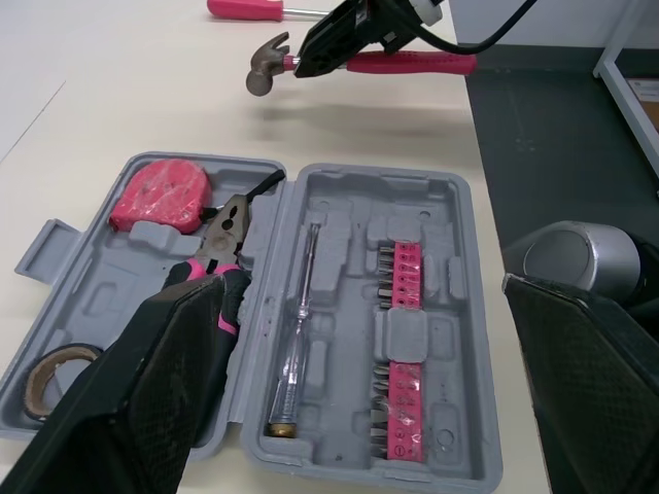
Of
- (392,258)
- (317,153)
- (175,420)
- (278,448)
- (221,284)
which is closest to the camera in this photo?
(175,420)

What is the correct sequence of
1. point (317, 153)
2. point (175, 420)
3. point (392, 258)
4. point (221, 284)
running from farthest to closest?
point (317, 153) → point (392, 258) → point (221, 284) → point (175, 420)

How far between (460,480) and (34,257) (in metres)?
0.251

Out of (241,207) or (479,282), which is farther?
(241,207)

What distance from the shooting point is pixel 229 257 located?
24.7cm

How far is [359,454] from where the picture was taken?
0.190 metres

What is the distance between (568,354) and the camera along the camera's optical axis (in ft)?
0.245

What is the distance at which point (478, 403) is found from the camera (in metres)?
0.197

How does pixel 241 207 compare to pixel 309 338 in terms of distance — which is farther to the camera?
pixel 241 207

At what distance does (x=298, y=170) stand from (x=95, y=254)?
150 millimetres

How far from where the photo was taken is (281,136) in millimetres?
334

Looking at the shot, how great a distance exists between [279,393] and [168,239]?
0.403 feet

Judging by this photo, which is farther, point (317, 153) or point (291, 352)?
point (317, 153)

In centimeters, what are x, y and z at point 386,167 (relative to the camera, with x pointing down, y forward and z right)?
(-5.5, 28.2, 3.7)

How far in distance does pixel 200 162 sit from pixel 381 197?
0.134m

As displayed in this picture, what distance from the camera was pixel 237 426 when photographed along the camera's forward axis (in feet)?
0.650

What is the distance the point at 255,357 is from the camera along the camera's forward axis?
0.682 feet

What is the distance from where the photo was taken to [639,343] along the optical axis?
6.3 cm

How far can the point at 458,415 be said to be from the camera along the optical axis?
20.3cm

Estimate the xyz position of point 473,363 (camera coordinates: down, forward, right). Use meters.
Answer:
(0.061, 0.210, 0.073)

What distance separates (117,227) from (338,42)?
0.201 meters

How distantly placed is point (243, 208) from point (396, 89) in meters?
0.198

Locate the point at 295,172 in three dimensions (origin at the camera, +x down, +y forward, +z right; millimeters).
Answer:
(-57, 309, -29)
